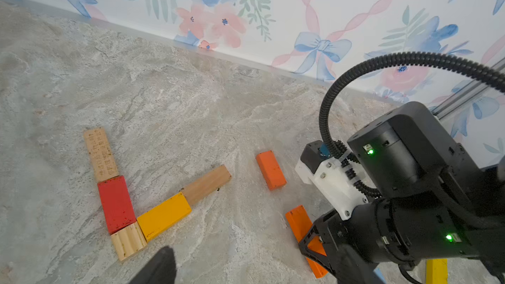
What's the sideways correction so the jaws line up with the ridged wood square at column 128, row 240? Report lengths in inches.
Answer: 5.8 inches left
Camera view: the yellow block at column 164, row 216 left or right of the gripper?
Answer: left
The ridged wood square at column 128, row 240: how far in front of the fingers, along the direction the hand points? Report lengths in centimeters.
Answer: 12.2 centimeters
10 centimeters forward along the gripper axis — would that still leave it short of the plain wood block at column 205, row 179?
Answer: yes
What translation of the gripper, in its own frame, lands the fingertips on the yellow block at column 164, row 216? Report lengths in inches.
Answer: 4.6 inches left, 5.8 inches down, 6.0 inches forward
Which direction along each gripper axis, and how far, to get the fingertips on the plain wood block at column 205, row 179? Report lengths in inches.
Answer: 3.0 inches left, 5.5 inches down, 8.3 inches forward
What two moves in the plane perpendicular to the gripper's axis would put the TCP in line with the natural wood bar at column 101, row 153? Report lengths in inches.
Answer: 8.1 inches left, 3.5 inches down
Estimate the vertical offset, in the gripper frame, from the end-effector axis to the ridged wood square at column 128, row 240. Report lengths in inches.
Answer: 5.9 inches down
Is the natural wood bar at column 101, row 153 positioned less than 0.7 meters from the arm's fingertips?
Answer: yes
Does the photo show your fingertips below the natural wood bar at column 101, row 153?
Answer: yes
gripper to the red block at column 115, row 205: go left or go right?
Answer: left
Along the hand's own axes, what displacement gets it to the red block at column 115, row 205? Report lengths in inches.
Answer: 6.7 inches left, 4.9 inches down, 5.9 inches forward
